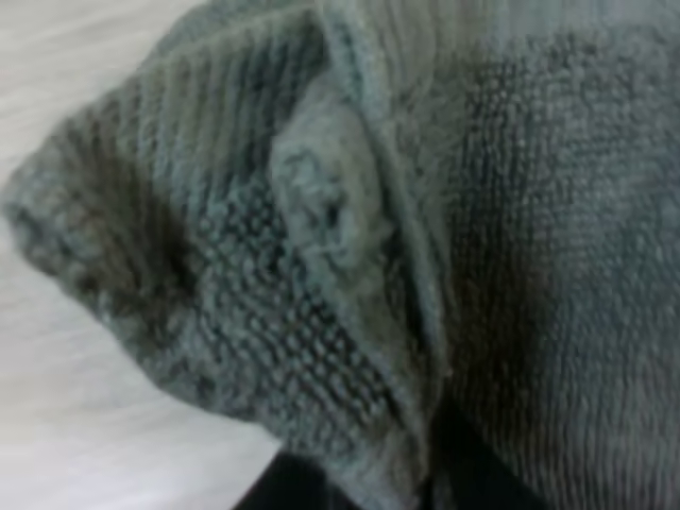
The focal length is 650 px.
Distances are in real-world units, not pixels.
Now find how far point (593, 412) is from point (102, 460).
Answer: My estimate is 8.1 cm.
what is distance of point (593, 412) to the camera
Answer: The camera is 10.9 cm from point (593, 412).
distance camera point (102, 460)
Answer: Point (102, 460) sits about 10.4 cm away.
